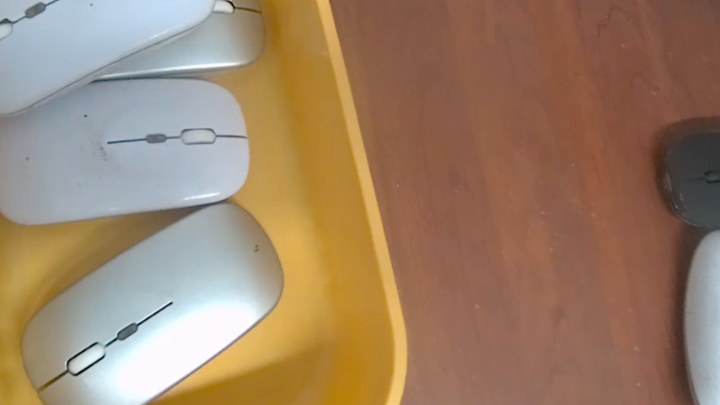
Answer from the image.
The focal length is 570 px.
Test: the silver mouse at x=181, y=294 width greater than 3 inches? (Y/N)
N
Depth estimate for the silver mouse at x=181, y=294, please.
9.5 inches
